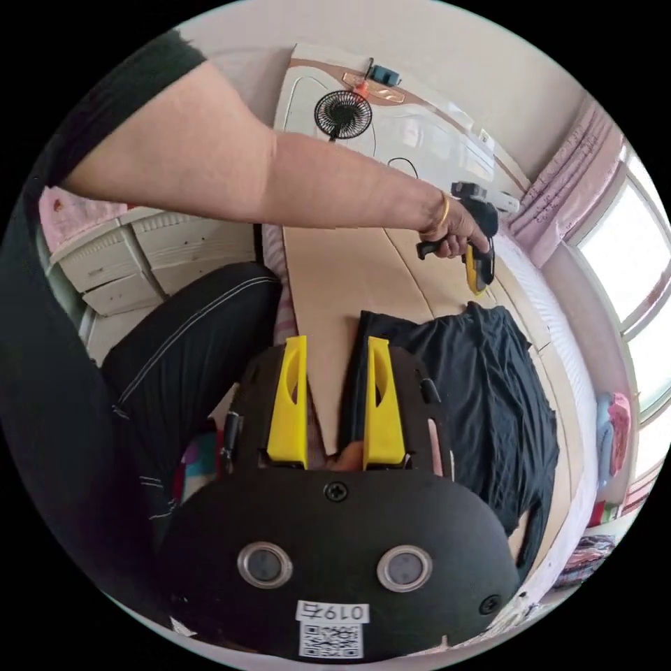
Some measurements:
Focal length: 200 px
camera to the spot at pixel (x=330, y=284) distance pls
Approximately 0.337 m.
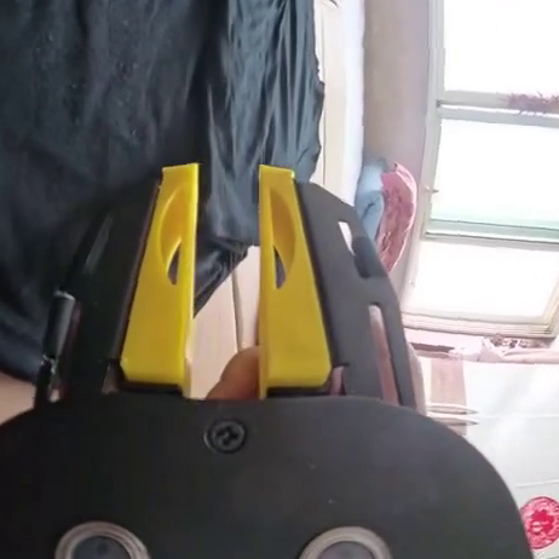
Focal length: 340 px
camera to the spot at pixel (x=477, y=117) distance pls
Approximately 2.067 m.
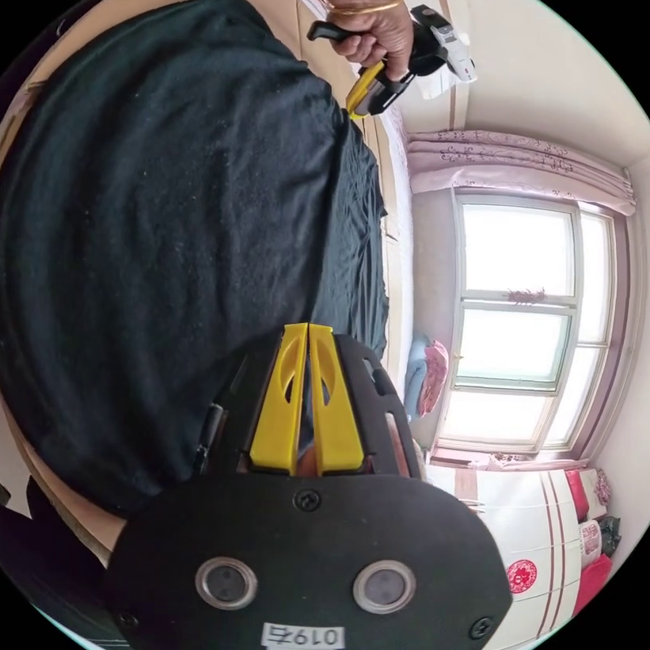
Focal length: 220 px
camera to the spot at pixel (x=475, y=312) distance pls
Approximately 2.146 m.
